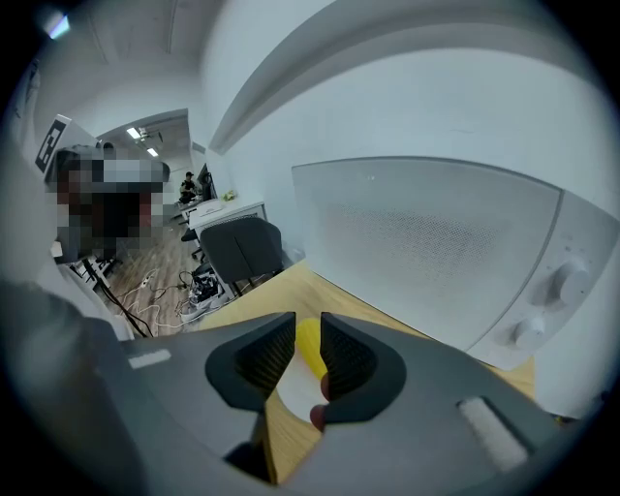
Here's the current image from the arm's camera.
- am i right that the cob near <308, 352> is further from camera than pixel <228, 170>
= no
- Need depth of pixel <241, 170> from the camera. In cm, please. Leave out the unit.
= 132.1
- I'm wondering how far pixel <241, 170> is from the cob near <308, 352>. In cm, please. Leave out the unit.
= 160.5
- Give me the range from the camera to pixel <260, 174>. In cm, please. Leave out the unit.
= 106.7
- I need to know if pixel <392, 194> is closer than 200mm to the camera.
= yes
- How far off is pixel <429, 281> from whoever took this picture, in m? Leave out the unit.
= 0.148
